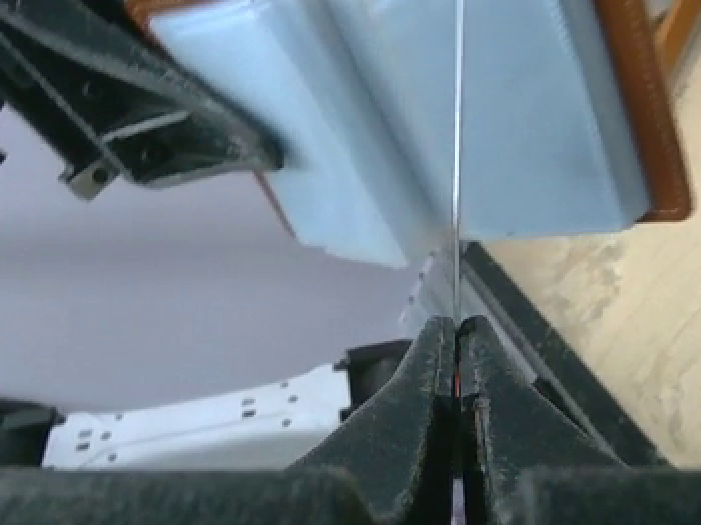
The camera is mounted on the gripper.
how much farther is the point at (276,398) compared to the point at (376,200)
Approx. 29.4 centimeters.
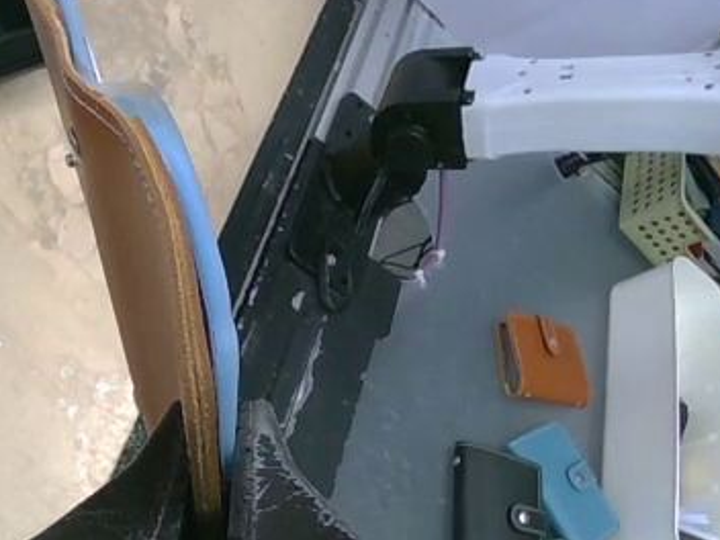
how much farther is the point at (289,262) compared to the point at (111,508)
Approx. 52.5 centimeters.
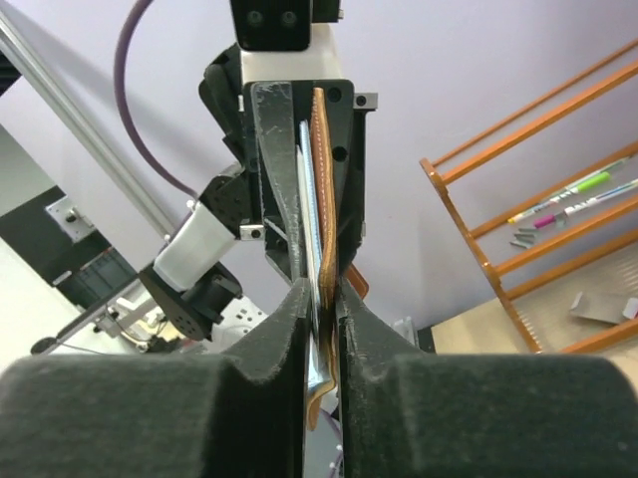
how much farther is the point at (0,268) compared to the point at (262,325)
Approx. 244.3 centimeters.
